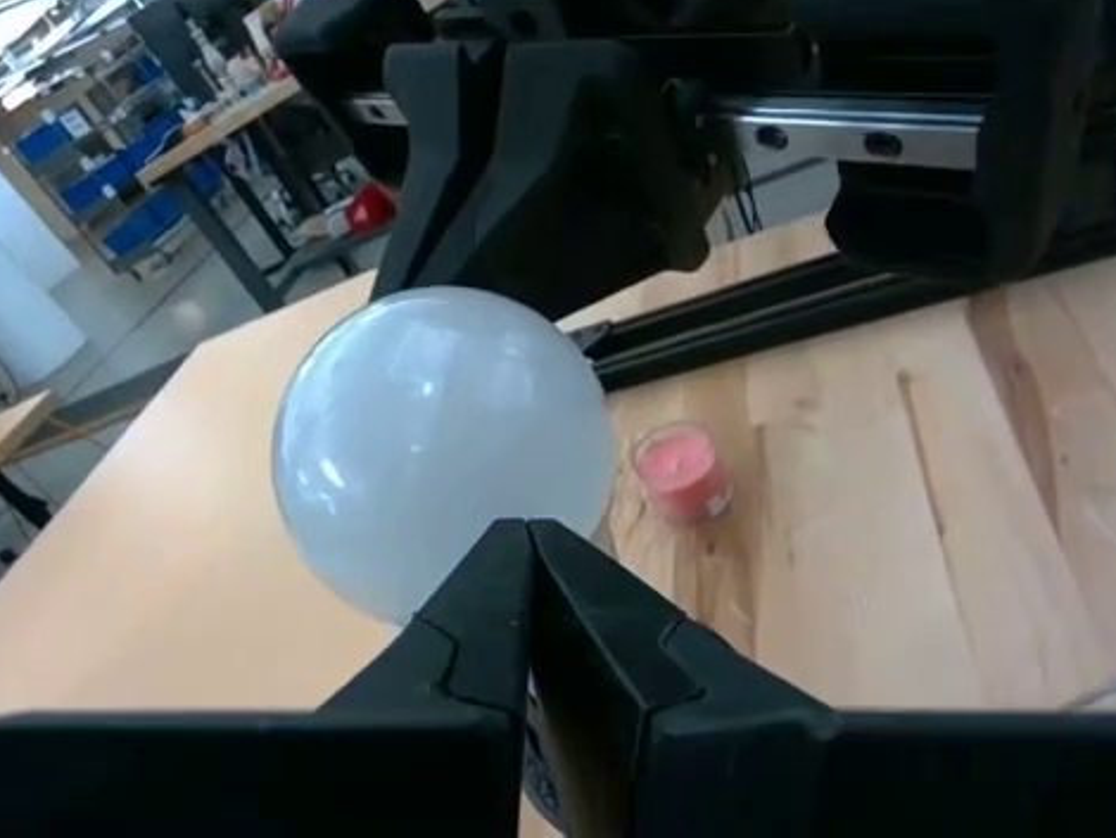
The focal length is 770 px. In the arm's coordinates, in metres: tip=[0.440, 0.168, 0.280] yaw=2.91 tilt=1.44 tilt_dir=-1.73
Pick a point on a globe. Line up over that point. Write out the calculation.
Globe: at (445, 454)
Spot straight below the gripper: below the picture
Error right in the picture ≈ -0.008 m
Error up in the picture ≈ 0.019 m
Picture right, in the arm's axes = (cos(yaw), sin(yaw)) = (cos(2.91), sin(2.91)) = (-0.973, 0.230)
Picture up, in the arm's axes = (-sin(yaw), cos(yaw)) = (-0.230, -0.973)
Move = error right · picture right + error up · picture up = -0.008 · (-0.973, 0.230) + 0.019 · (-0.230, -0.973) = (0.003, -0.020) m
New position = tip + move = (0.440, 0.168) + (0.003, -0.020) = (0.443, 0.148) m
Length of the move = √(0.003² + (-0.020)²) = 0.02022 m
Lined up before moving (within 0.02 m)? 0.02022 ≥ 0.02, so no
